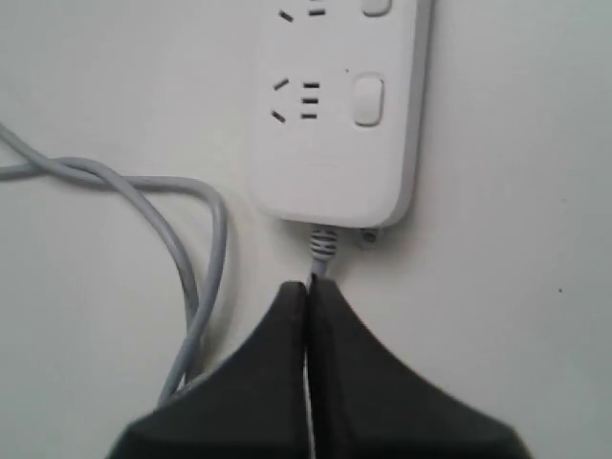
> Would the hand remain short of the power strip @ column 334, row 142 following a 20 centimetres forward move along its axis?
no
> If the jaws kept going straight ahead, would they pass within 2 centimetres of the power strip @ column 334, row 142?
no
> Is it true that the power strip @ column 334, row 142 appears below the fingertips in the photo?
no
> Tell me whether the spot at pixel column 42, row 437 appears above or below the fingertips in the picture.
below
